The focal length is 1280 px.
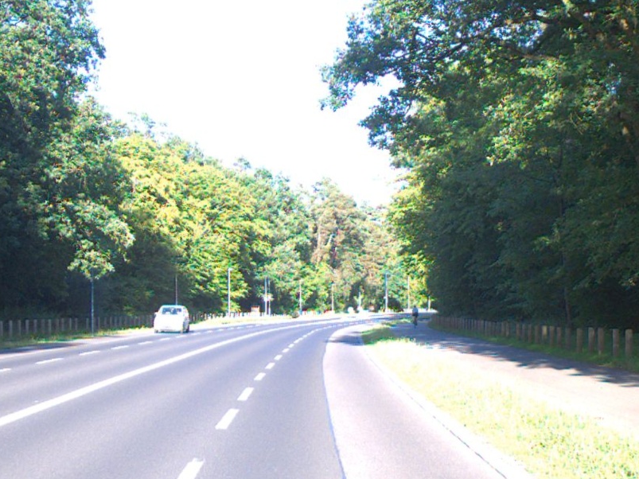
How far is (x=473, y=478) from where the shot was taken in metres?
11.7

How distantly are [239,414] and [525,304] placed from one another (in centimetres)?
3995

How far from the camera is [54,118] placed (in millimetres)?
63320

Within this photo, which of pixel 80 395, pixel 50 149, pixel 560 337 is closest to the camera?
pixel 80 395

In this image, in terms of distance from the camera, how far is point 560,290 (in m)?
53.5

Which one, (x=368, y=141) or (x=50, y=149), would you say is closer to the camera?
(x=368, y=141)

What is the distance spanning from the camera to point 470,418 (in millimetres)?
17336

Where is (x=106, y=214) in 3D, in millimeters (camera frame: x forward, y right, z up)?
(65266, -10845, 1192)

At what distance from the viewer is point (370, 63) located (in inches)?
1425

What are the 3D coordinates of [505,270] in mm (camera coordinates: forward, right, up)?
(65369, 9474, -1526)

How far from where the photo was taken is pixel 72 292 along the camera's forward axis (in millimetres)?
70928

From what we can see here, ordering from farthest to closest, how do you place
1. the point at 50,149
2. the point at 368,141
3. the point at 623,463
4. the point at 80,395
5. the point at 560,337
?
the point at 50,149 > the point at 560,337 > the point at 368,141 > the point at 80,395 > the point at 623,463

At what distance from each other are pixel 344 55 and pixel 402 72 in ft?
10.4

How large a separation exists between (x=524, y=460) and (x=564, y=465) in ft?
2.87

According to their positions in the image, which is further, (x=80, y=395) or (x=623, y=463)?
(x=80, y=395)

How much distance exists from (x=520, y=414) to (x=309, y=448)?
4.64m

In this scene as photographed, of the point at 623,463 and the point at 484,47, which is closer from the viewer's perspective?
the point at 623,463

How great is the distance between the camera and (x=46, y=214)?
68.0 metres

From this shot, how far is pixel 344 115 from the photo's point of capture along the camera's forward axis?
37.2m

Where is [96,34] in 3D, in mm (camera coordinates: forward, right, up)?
(67947, -11696, 10242)

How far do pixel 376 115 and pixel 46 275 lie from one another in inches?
1433

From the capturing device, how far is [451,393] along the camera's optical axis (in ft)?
73.4

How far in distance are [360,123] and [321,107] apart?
2.13 meters
